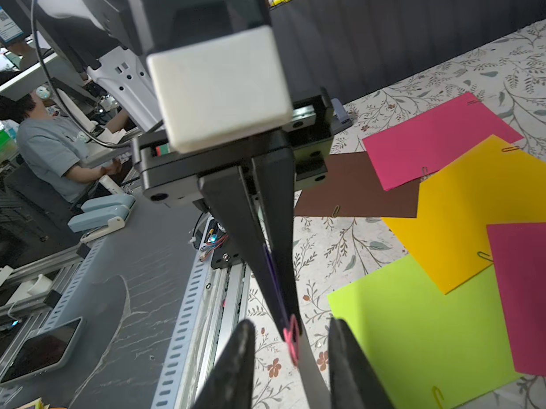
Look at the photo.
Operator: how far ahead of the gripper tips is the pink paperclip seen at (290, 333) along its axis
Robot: Roughly 2.4 centimeters ahead of the tips.
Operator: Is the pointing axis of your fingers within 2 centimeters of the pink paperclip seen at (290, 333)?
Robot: no
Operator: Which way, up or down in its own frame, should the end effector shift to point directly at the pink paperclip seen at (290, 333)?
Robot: It's down in the gripper's frame.
